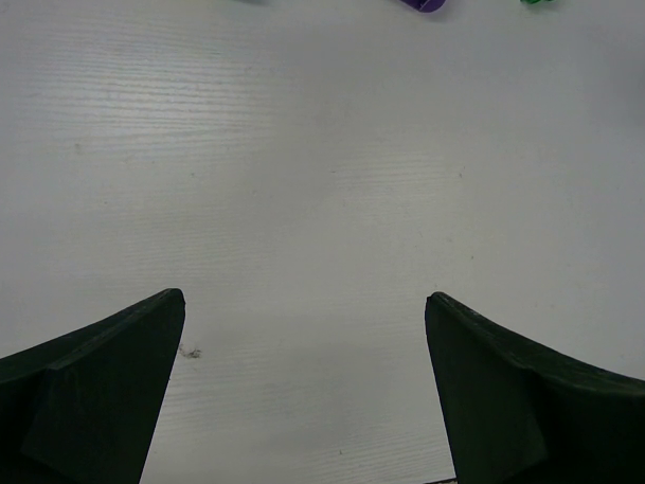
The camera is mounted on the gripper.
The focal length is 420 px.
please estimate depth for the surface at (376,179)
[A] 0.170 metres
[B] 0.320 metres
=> B
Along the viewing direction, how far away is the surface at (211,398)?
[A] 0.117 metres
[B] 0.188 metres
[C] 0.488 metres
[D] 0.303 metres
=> D
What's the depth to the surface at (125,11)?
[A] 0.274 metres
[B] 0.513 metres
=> A
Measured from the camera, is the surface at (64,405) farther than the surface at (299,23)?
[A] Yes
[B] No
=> B
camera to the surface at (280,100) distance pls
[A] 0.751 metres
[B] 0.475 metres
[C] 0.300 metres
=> C
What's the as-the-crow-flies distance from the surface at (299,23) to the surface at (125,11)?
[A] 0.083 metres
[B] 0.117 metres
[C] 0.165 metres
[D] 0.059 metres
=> B
